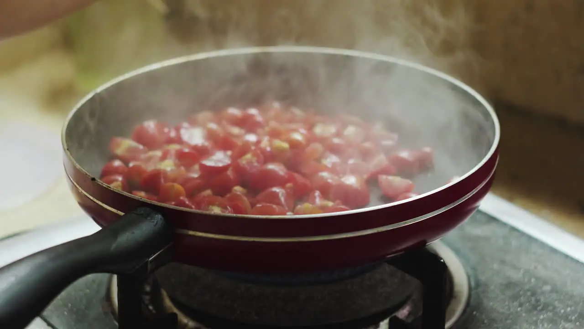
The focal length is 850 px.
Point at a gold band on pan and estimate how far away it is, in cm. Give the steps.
Pixel: (300, 237)
Edge pixels: (79, 191), (493, 173)
Size in pixels = sqrt((493 - 79)^2 + (191 - 173)^2) = 414 px
Physical size ≈ 20.4 cm
Distance = focal length * physical size / size in pixels = 850 * 20.4 / 414 = 41.9 cm
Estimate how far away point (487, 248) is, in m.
0.563
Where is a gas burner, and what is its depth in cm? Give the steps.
Pixel: (314, 297)
Edge pixels: (112, 303), (469, 291)
Size in pixels = sqrt((469 - 112)^2 + (303 - 291)^2) = 357 px
Physical size ≈ 20.9 cm
Distance = focal length * physical size / size in pixels = 850 * 20.9 / 357 = 49.8 cm
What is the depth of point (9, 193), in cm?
66.7
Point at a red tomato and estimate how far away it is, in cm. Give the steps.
Pixel: (268, 177)
Edge pixels: (249, 183), (287, 170)
Size in pixels = sqrt((287 - 249)^2 + (183 - 170)^2) = 40 px
Physical size ≈ 2.4 cm
Distance = focal length * physical size / size in pixels = 850 * 2.4 / 40 = 51.0 cm
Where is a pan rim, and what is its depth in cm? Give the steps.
Pixel: (285, 49)
Edge pixels: (68, 116), (495, 116)
Size in pixels = 495 - 68 = 427 px
Physical size ≈ 30.0 cm
Distance = focal length * physical size / size in pixels = 850 * 30.0 / 427 = 59.7 cm
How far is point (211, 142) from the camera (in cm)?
57.9
